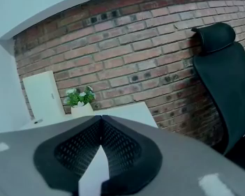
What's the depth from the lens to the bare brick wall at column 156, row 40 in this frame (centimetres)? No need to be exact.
about 56 centimetres
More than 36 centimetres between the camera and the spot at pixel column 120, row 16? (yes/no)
yes
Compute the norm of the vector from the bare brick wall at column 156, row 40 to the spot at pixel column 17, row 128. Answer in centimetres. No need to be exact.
about 117 centimetres
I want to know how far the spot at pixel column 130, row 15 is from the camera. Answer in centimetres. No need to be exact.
about 50 centimetres
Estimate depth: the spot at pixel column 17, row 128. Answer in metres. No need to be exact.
about 0.60 metres
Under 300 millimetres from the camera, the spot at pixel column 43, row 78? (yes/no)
no
